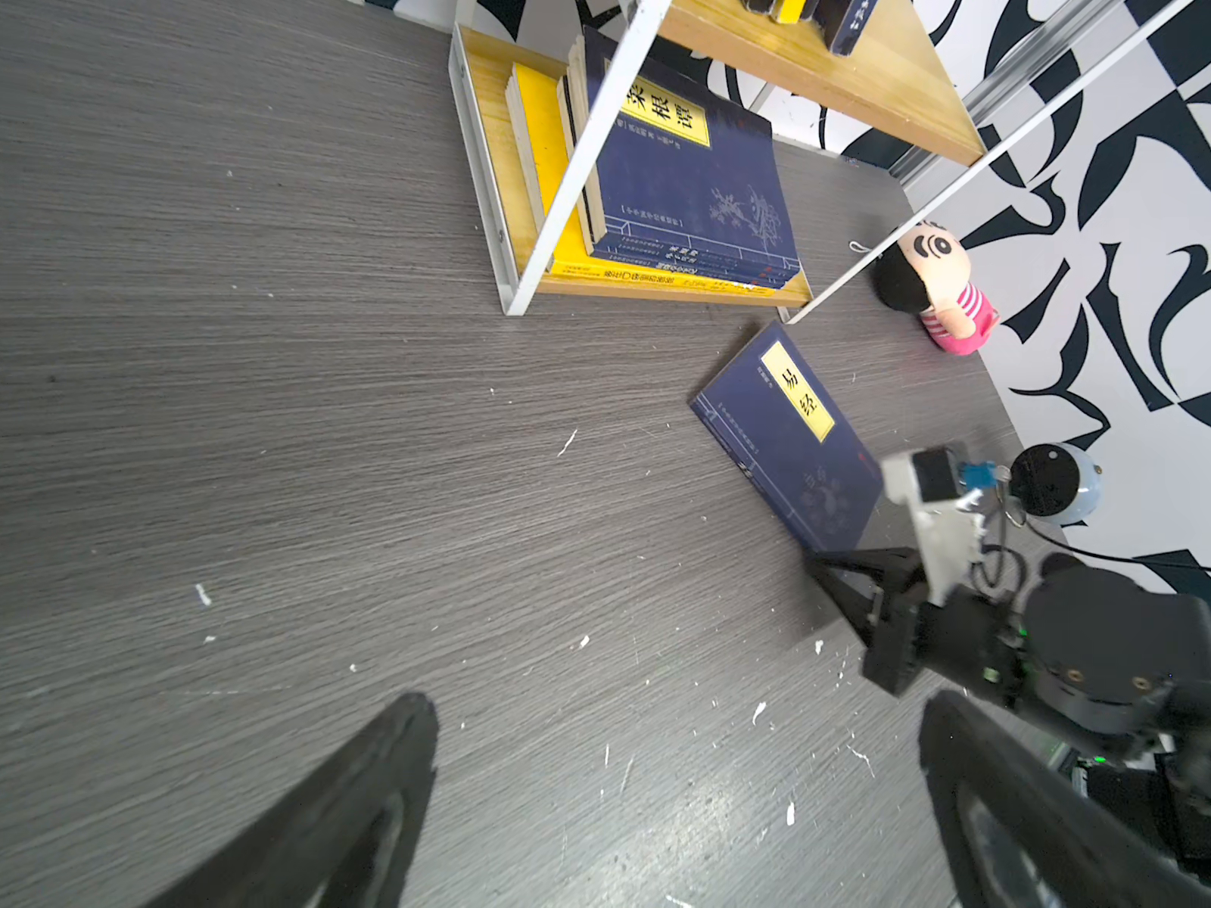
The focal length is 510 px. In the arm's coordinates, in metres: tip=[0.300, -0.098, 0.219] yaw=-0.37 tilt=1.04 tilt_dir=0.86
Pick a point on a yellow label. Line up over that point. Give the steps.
Yellow label: pixel (780, 364)
Going straight down, the gripper lands at: (461, 723)
Offset right in the picture ≈ 0.228 m
Offset up in the picture ≈ 0.271 m
Picture right, in the arm's axes = (cos(yaw), sin(yaw)) = (cos(-0.37), sin(-0.37)) = (0.932, -0.362)
Picture up, in the arm's axes = (-sin(yaw), cos(yaw)) = (0.362, 0.932)
Move = offset right × picture right + offset up × picture up = 0.228 × (0.932, -0.362) + 0.271 × (0.362, 0.932) = (0.311, 0.170) m
Goal = tip + move = (0.300, -0.098) + (0.311, 0.170) = (0.611, 0.072) m
Distance to move = √(0.311² + 0.170²) = 0.354 m
Lined up to begin with (within 0.02 m)? 0.354 ≥ 0.02, so no
